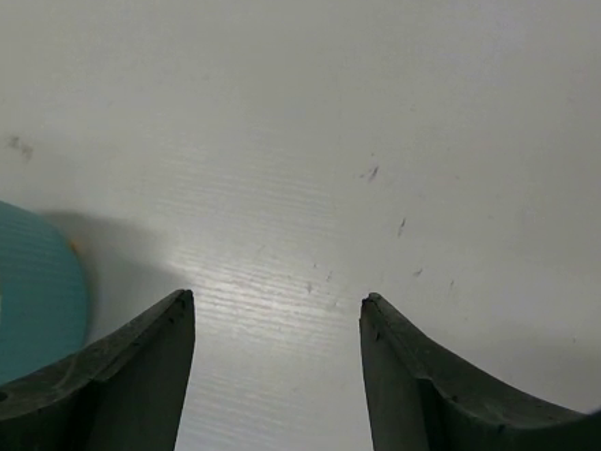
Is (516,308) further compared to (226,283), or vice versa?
(226,283)

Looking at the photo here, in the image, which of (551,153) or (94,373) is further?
(551,153)

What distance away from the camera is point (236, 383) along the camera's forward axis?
1.063ft

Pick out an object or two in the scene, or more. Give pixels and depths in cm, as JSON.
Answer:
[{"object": "table", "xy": [421, 75], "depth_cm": 33.1}, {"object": "organiser bowl", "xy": [40, 308], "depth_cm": 29.2}]

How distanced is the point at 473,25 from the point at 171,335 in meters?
0.287

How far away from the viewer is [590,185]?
0.297m

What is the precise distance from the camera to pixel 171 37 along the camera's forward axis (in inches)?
14.92

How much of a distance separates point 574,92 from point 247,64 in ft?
0.662

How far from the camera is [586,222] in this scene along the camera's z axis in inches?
11.57

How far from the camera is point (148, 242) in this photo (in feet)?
1.165

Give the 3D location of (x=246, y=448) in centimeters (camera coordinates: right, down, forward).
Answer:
(-3.2, 13.3, 31.6)

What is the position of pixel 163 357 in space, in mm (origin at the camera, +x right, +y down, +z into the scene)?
(-30, 29, 116)

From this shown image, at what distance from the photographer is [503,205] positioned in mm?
306

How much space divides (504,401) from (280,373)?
10.04 inches

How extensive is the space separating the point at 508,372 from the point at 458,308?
1.69 inches

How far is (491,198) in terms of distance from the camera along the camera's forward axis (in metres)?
0.308

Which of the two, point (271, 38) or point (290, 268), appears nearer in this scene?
point (290, 268)

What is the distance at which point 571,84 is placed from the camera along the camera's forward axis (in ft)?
1.012
